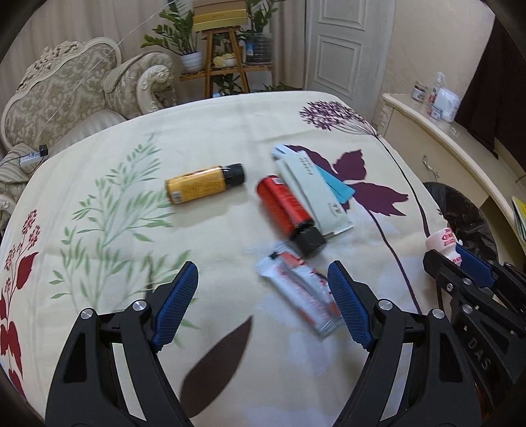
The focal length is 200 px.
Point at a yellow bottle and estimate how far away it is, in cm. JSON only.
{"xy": [203, 183], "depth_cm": 16.6}
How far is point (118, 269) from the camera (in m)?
0.135
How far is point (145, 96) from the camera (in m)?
0.748
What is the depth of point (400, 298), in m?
0.118
